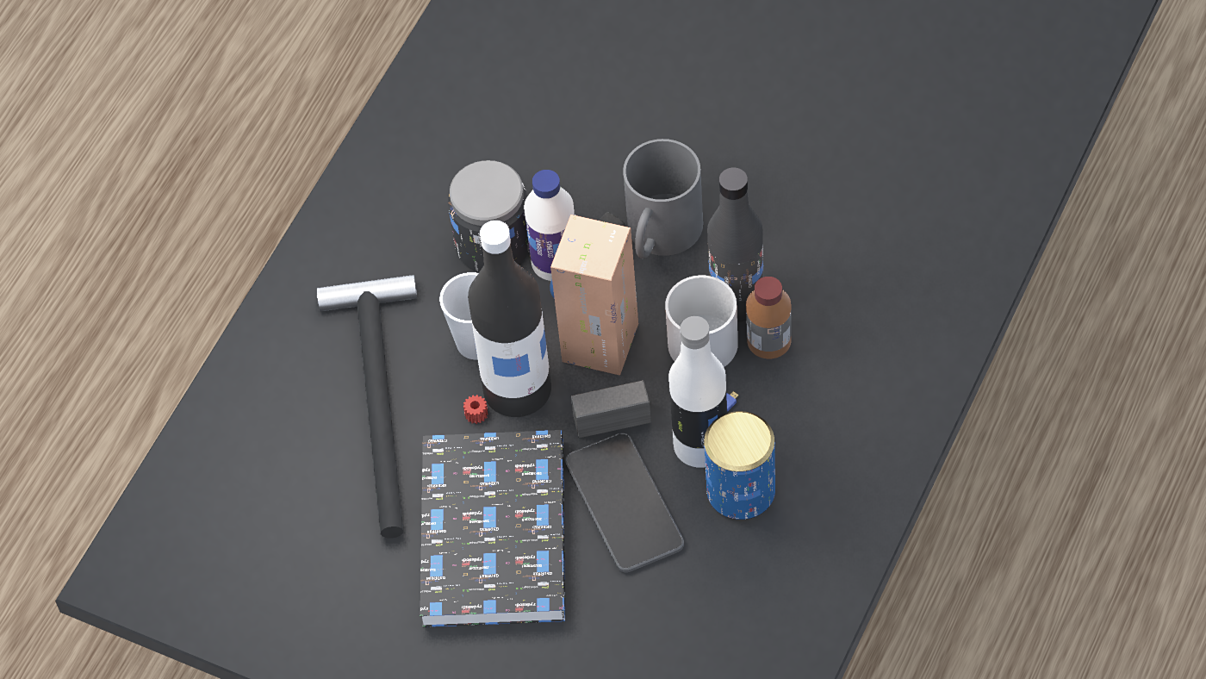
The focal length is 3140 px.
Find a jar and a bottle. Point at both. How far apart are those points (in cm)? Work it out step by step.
Jar: pixel (486, 202), depth ~ 348.9 cm
Bottle: pixel (736, 239), depth ~ 338.8 cm
Difference across the image ~ 27.7 cm
Depth difference = 348.9 - 338.8 = 10.1 cm
Straight-line distance = sqrt(difference across the image**2 + depth difference**2) = sqrt(27.7**2 + 10.1**2) = 29.5 cm
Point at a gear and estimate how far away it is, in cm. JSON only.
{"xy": [475, 409], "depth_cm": 344.7}
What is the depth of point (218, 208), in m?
4.382
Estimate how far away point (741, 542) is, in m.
3.360
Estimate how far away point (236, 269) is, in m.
4.324
